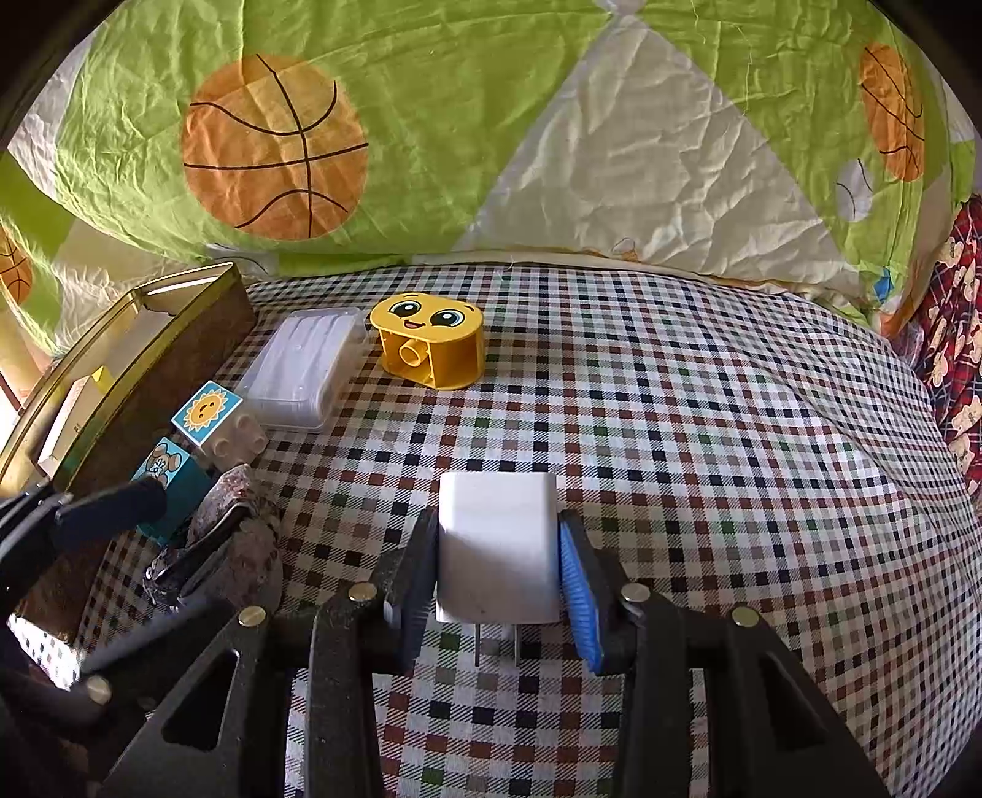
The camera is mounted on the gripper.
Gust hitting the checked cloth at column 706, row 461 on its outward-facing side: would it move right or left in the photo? left
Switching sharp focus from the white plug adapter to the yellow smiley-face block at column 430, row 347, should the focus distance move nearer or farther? farther
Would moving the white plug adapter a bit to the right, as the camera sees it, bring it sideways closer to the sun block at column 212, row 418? no
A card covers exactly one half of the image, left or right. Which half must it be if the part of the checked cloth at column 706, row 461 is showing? left
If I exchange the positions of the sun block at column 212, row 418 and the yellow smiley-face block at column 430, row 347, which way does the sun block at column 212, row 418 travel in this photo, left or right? right
